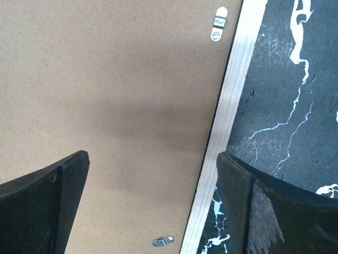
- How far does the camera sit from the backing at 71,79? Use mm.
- 207 mm
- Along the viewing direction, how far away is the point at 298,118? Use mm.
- 186 mm
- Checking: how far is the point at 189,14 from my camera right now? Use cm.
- 17.4 cm
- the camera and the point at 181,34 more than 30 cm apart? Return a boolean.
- false
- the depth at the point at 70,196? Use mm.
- 117 mm
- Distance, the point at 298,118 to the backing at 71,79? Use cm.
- 19.8 cm
